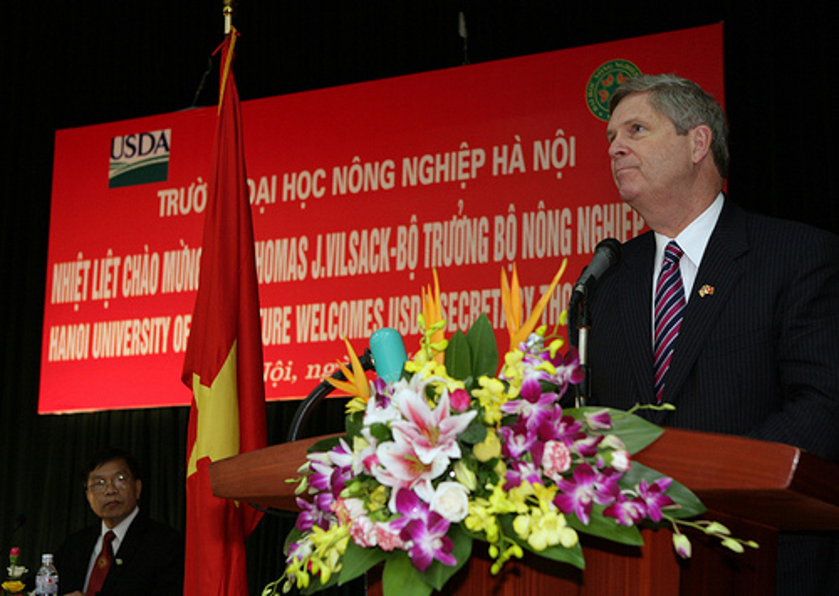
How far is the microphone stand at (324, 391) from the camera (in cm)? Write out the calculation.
Edge pixels: (286, 434), (372, 356)
Actual size ≈ 17.7 cm
Size in the image = √((372 - 286)² + (434 - 356)²) = 116 px
Focal length ≈ 1000 px
Depth = focal length × actual size / size in the image = 1000 × 17.7 / 116 = 152.6 cm
